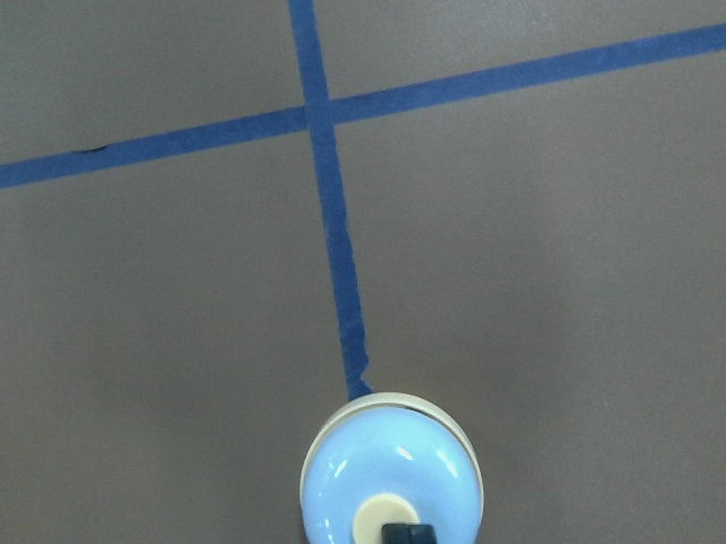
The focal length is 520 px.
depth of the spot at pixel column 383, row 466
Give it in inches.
6.4 in.
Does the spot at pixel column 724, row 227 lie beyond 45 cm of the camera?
No.
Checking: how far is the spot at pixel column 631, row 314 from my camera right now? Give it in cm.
19.3 cm.
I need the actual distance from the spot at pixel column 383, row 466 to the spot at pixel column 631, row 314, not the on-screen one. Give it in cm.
10.7 cm.
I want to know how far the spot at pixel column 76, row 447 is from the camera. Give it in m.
0.212 m.
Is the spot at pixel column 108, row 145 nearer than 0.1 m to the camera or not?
No.
